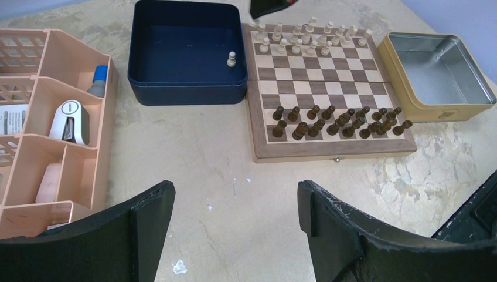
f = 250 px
Relative to where the hand is now, is the chessboard at column 340, row 79 left or right?
right

Lateral offset direction of the peach desk organiser at column 48, row 63 relative to the TCP: left or right?
left

Still short of the peach desk organiser at column 48, row 63 after the jaws advance 14 cm straight ahead?
yes

Do you need to move left to be aligned with the dark blue tray at column 187, row 32?
yes

How far away from the viewer does the dark blue tray at column 187, row 32 sit, in centimeters? Leave out the unit.
49.5

How far from the camera would you say the chessboard at column 340, row 79 is, in centimeters? Leave out the unit.
47.4

